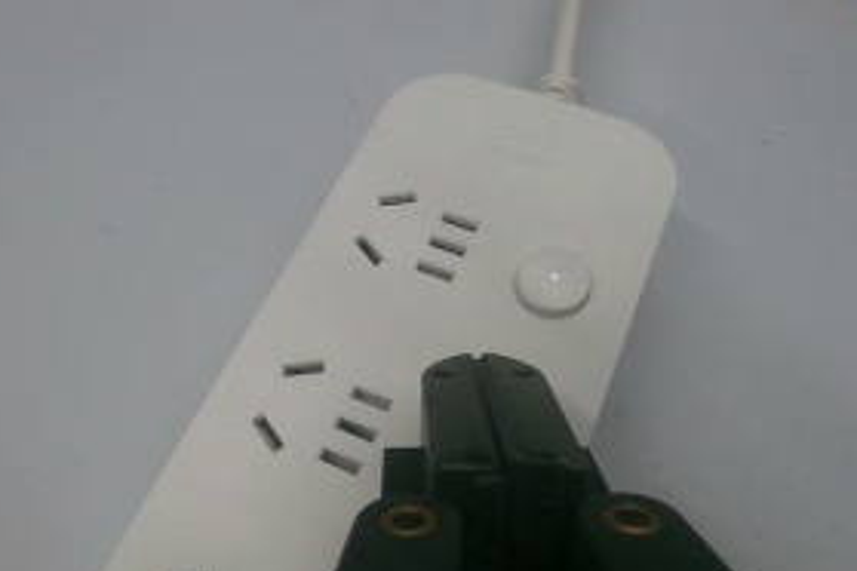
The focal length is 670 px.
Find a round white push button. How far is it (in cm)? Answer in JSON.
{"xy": [554, 283], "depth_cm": 12.8}
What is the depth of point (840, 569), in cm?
13.6
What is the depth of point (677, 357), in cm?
15.7
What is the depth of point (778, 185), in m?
0.176
